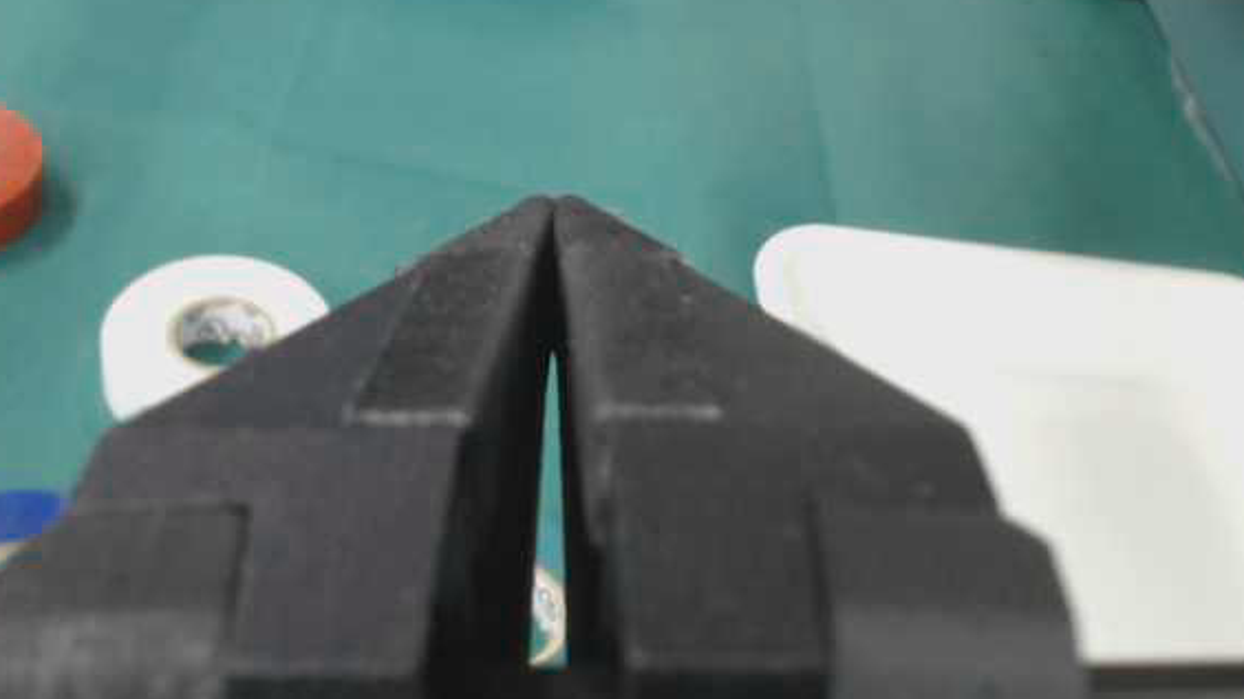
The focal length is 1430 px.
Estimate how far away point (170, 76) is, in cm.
59.3
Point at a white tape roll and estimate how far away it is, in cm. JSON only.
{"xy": [221, 300], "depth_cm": 47.4}
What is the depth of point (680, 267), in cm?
12.5
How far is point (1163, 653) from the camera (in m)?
0.455
